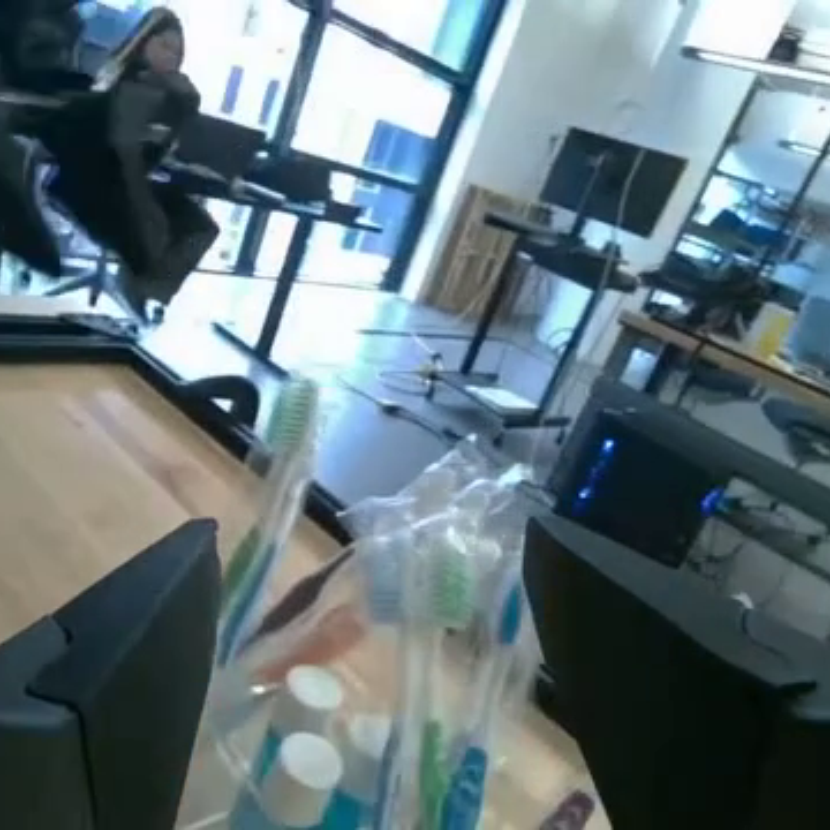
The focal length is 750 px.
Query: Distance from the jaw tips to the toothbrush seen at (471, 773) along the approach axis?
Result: around 0.094 m
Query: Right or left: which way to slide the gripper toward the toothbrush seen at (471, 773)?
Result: right
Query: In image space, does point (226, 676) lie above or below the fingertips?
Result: below
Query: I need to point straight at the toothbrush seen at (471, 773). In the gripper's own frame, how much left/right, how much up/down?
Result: 0.042 m right, 0.143 m down
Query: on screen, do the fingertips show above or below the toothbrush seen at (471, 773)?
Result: above
